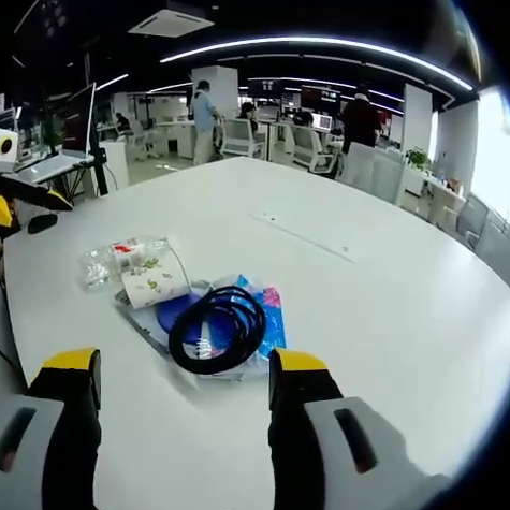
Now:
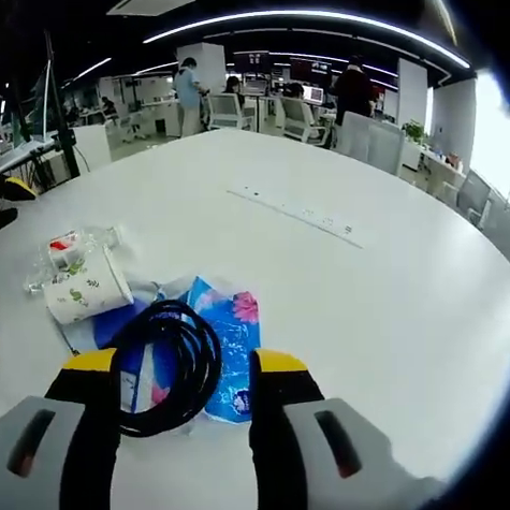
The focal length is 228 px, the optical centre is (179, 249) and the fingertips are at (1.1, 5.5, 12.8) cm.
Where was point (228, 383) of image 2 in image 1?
[266, 343]
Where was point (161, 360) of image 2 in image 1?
[218, 330]
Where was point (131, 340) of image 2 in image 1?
[192, 321]
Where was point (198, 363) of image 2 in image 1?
[250, 329]
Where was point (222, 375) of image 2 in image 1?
[264, 336]
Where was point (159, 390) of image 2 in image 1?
[216, 350]
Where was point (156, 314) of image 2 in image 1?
[214, 298]
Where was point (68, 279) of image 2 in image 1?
[145, 272]
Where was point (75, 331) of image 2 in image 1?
[144, 314]
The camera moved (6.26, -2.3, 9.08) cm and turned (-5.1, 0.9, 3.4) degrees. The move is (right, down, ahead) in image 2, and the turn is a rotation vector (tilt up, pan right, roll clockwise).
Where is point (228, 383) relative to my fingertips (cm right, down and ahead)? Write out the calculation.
Same point in image 1: (266, 343)
Lens distortion: too large to triangulate
Depth by eye ~ 14.7 cm
Right of the camera ~ 3.6 cm
Down from the camera ~ 10.2 cm
Offset = (right, down, depth) - fingertips = (3.6, 10.2, 14.7) - (1.1, 5.5, 12.8) = (2.5, 4.7, 1.9) cm
Between the fingers? no
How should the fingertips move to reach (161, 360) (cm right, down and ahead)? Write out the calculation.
Same point in image 1: (218, 330)
Lens distortion: too large to triangulate
Depth by eye ~ 17.6 cm
Right of the camera ~ -1.6 cm
Down from the camera ~ 9.4 cm
Offset = (right, down, depth) - fingertips = (-1.6, 9.4, 17.6) - (1.1, 5.5, 12.8) = (-2.7, 3.9, 4.8) cm
Between the fingers? no
